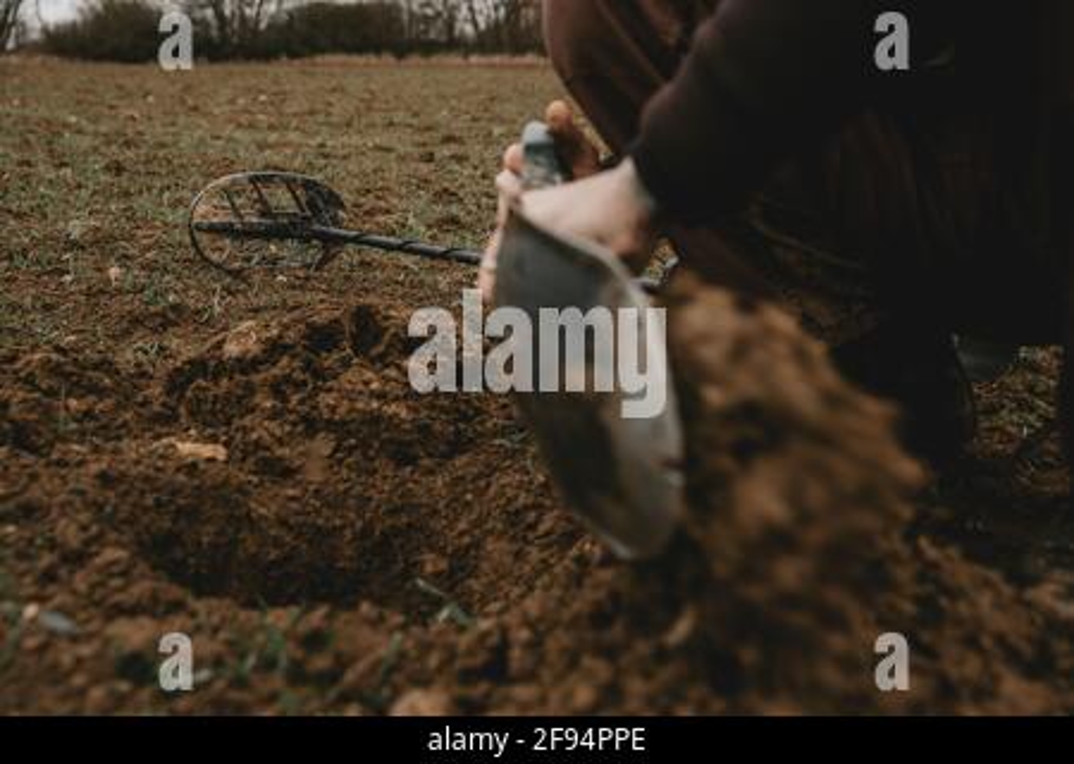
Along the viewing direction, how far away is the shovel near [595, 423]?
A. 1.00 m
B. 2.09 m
A
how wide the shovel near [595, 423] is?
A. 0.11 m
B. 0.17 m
A
